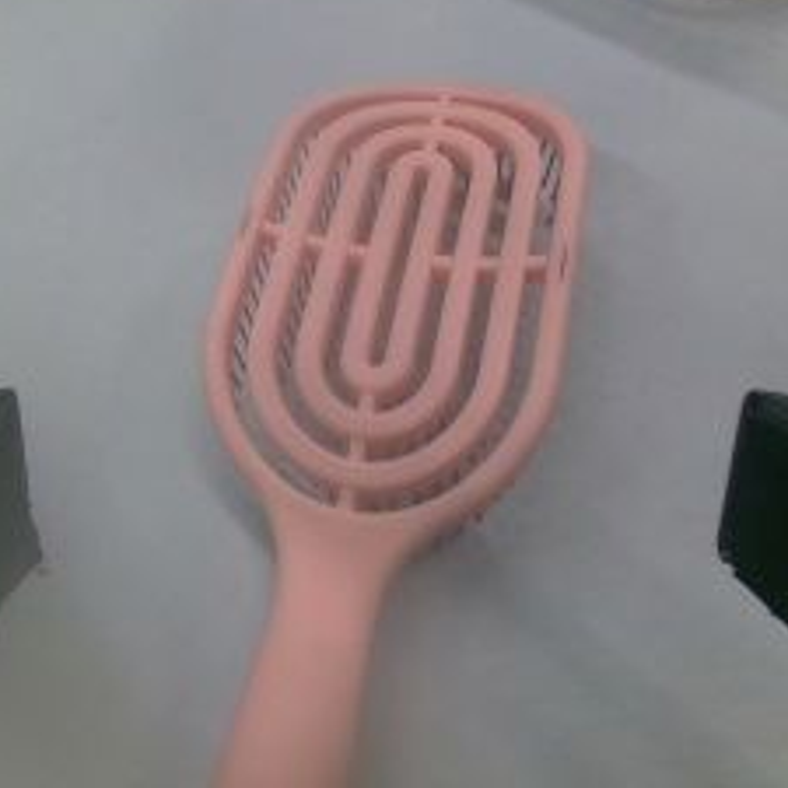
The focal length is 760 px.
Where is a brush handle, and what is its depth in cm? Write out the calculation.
Pixel: (292, 744)
Endpoints: (258, 664), (361, 686)
Apparent size = √((361 - 258)² + (686 - 664)²) = 105 px
Actual size ≈ 1.9 cm
Depth = focal length × actual size / apparent size = 760 × 1.9 / 105 = 13.8 cm
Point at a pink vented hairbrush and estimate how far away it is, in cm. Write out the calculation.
Pixel: (390, 323)
Endpoints: (216, 418), (525, 462)
Apparent size = √((525 - 216)² + (462 - 418)²) = 312 px
Actual size ≈ 6.1 cm
Depth = focal length × actual size / apparent size = 760 × 6.1 / 312 = 14.9 cm
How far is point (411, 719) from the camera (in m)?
0.15
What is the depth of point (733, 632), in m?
0.15
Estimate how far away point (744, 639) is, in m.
0.15
